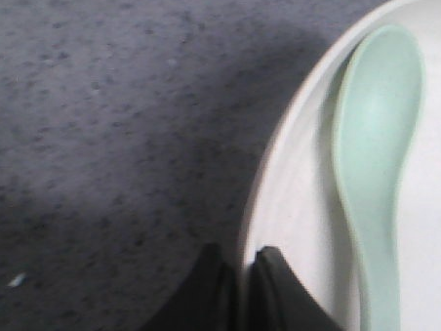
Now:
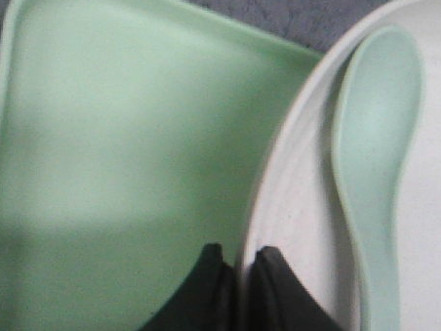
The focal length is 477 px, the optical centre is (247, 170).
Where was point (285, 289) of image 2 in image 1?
on the gripper
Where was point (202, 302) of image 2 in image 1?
on the gripper
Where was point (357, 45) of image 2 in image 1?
moved
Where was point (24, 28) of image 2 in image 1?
out of view
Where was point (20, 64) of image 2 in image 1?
out of view
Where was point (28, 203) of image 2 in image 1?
out of view
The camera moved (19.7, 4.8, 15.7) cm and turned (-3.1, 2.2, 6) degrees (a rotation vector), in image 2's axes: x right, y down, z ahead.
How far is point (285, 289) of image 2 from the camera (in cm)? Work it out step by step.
In image 1: it moves with the camera, so can't triangulate
Estimated depth ≈ 9.9 cm
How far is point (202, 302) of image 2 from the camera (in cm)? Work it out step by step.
In image 1: it moves with the camera, so can't triangulate
Estimated depth ≈ 9.1 cm
